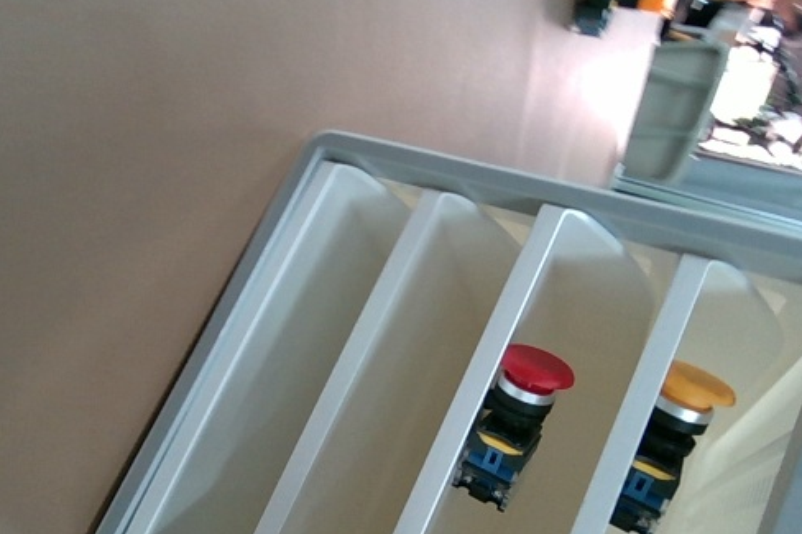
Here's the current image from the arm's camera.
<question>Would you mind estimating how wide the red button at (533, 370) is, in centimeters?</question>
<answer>around 3.3 cm</answer>
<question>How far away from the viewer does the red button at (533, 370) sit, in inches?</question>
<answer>around 11.9 in</answer>
